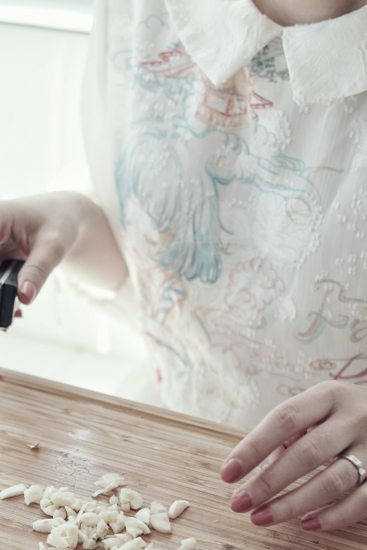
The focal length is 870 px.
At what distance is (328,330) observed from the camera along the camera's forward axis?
0.96m

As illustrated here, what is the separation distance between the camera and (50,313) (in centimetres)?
165

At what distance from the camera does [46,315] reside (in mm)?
1655

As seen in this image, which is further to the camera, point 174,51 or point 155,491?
point 174,51

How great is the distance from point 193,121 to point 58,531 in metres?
0.52

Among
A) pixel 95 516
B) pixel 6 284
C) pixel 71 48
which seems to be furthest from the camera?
pixel 71 48

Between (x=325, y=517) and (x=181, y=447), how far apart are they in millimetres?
165

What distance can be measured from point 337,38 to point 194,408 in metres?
0.50

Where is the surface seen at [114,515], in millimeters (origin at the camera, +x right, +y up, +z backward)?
(-56, -195, -707)

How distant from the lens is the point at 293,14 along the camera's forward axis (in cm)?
95

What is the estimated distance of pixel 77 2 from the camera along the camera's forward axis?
1.53 m

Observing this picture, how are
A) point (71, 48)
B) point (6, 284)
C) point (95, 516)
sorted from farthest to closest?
1. point (71, 48)
2. point (6, 284)
3. point (95, 516)

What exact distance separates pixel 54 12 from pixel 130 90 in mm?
460

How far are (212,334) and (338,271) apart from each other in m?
0.19

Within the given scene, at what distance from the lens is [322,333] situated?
3.16ft

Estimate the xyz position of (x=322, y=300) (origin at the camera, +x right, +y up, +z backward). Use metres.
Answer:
(0.15, -0.03, -0.95)

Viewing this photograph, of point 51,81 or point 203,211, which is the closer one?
point 203,211

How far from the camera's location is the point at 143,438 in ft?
2.65

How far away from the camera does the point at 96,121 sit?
1.17 metres

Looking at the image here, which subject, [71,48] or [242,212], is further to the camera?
[71,48]

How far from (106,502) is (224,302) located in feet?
1.14

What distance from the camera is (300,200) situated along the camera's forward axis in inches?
37.0

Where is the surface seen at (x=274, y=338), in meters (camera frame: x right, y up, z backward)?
(0.10, -0.07, -0.99)
